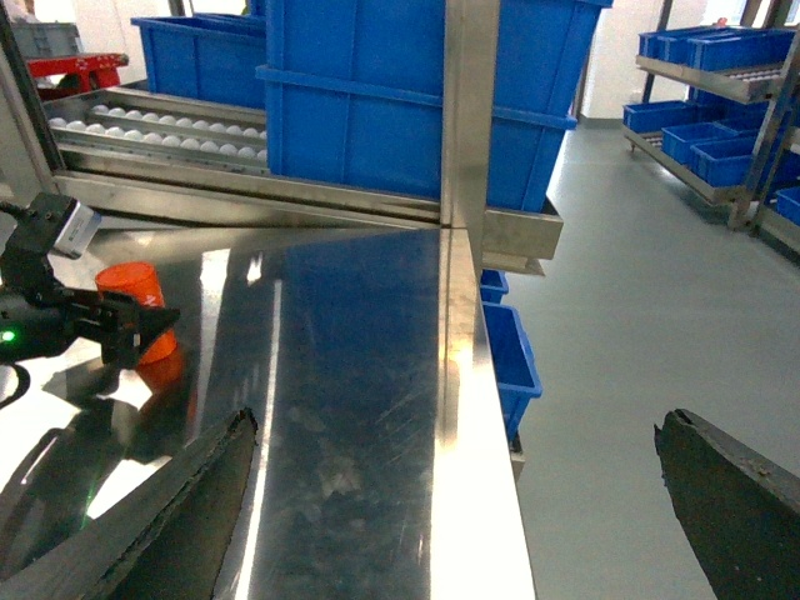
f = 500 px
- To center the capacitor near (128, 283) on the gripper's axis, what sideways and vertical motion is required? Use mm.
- 248mm left; 119mm down
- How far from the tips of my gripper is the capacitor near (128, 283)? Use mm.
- 402mm
